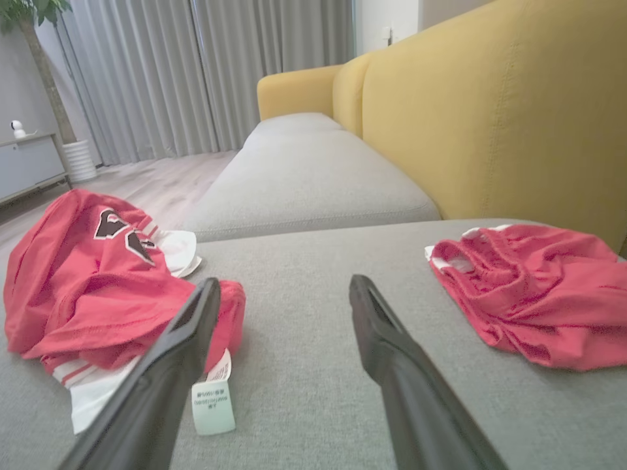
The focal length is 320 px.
camera-to-pixel (78, 64) distance: 127.6 inches
real distance pixel (35, 279) to pixel (519, 20): 27.7 inches
pixel (392, 166) depth (from camera): 34.6 inches
pixel (35, 279) depth value: 10.8 inches
distance camera to pixel (110, 250): 11.2 inches
point-to-point distance pixel (342, 115)–pixel (29, 81): 112.5 inches
lens-to-pixel (29, 81) distance: 104.9 inches
spatial distance pixel (392, 166) to pixel (78, 64): 155.2 inches
